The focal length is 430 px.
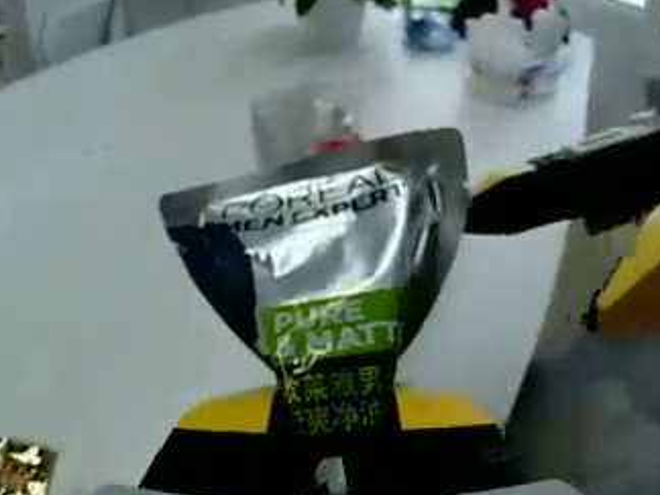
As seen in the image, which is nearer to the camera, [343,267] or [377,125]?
[343,267]

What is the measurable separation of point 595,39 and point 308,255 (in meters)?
2.153

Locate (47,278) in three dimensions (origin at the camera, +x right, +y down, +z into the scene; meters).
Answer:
(-0.285, 0.038, 0.371)

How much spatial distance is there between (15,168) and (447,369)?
637 millimetres

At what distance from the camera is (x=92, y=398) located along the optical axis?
0.932 ft

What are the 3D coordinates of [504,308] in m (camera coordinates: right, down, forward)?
(0.158, 0.058, 0.368)

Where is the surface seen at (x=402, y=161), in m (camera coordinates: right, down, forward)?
(0.025, -0.029, 0.142)

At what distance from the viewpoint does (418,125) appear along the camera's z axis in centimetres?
63.1

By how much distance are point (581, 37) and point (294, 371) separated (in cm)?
172.5

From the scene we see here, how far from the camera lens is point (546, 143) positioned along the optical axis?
2.000 feet

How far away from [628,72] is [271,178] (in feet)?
7.176

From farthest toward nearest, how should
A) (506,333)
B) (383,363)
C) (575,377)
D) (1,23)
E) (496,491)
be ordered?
(1,23) > (506,333) > (575,377) > (383,363) > (496,491)

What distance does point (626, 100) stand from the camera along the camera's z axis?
65.21 inches

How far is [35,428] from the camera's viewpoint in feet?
0.835

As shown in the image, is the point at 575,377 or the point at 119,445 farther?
the point at 575,377

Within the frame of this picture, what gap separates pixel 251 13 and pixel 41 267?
1.181m

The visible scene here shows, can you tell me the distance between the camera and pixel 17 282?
0.362m

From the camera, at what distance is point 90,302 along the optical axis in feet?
1.161

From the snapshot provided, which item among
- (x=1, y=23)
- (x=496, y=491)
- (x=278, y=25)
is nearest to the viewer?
(x=496, y=491)

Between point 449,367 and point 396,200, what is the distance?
0.230m

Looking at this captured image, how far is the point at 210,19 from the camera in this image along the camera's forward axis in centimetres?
118.6

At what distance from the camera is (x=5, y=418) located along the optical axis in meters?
0.254
